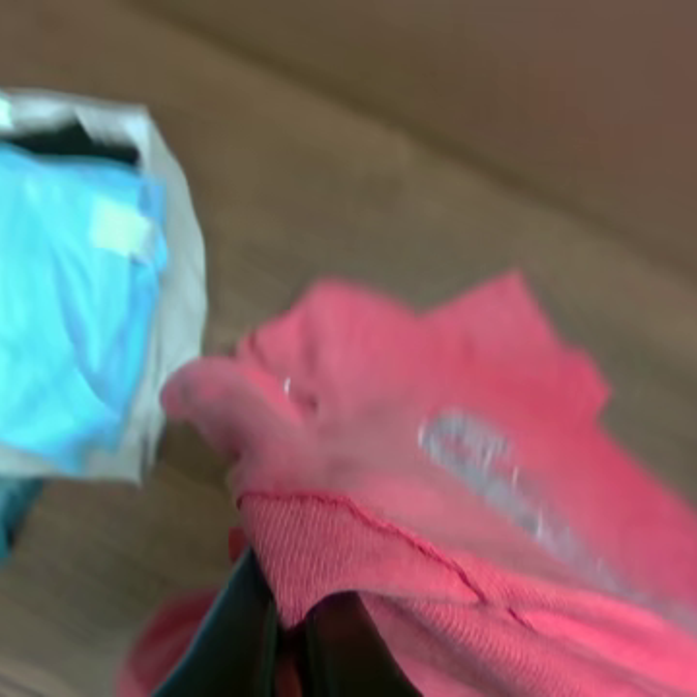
Looking through the camera, the small white tag @ column 124, row 229 is about 0.385 m away.
The real-world width of the small white tag @ column 124, row 229 is close to 0.039 m.
